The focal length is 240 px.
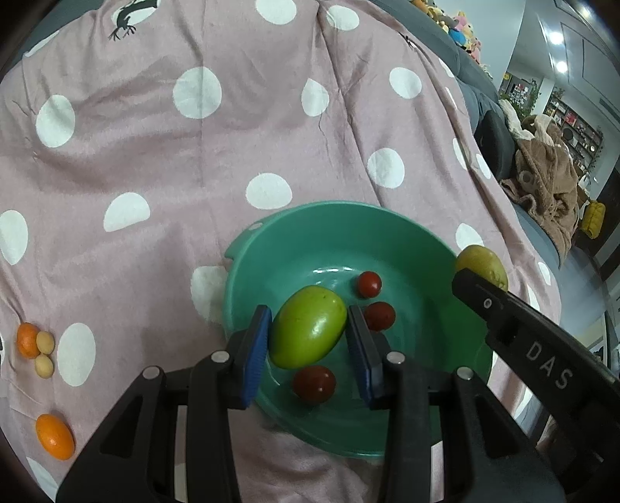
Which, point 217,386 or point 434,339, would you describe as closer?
point 217,386

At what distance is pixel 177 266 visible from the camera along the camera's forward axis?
19.6 centimetres

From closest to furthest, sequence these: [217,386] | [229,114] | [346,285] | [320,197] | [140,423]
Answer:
[140,423]
[217,386]
[346,285]
[229,114]
[320,197]

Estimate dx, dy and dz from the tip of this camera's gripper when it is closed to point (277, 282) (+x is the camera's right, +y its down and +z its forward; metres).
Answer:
(-0.030, -0.008, 0.085)

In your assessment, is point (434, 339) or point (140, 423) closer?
point (140, 423)

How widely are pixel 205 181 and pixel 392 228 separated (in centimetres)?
24.8

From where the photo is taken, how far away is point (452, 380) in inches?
2.54

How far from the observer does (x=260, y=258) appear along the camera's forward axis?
178mm

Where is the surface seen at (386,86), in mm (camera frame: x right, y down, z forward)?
(137, -300, 333)

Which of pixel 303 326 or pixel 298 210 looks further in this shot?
pixel 298 210

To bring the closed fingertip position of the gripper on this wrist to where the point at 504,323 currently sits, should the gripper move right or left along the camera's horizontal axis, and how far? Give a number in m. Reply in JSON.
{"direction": "right", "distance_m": 0.065}

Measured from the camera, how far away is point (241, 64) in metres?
0.229

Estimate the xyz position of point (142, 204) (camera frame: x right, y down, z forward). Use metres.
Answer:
(-0.219, -0.064, 0.250)

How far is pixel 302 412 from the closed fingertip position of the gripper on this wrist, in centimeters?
8.5

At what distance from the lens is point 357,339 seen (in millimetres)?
92

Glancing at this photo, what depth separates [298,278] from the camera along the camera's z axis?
22.7cm

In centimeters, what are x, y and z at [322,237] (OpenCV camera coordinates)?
(1.1, -1.5, 22.5)

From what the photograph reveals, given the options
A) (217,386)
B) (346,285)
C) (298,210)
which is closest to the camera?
(217,386)

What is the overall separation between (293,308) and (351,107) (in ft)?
1.207

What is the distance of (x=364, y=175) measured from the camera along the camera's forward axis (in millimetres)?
362

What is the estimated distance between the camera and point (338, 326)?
0.348 feet

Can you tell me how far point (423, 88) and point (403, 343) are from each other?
0.442 metres

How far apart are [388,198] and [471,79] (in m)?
0.922

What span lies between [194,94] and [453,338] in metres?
0.395

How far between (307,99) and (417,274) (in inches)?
12.33

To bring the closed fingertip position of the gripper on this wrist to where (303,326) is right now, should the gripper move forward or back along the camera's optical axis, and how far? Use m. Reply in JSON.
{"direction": "back", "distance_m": 0.031}

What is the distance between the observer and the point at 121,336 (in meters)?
0.162
